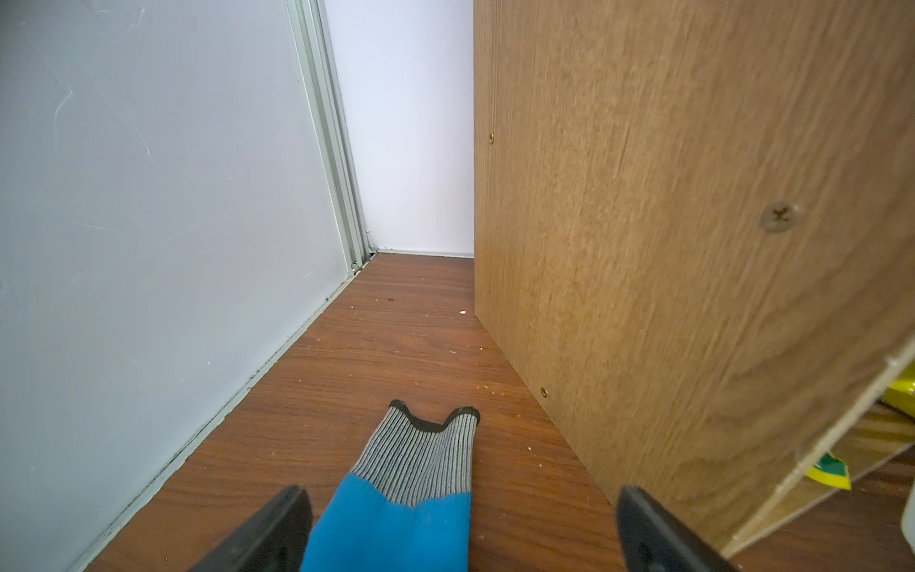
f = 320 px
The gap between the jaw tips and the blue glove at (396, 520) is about 4 inches.
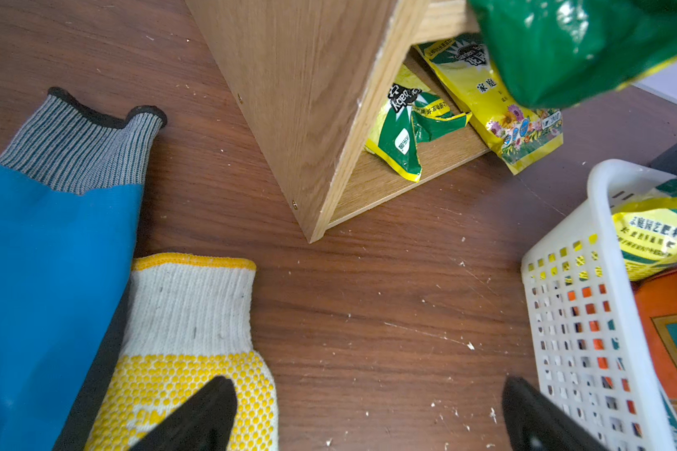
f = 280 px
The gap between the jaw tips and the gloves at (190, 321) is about 5 inches.
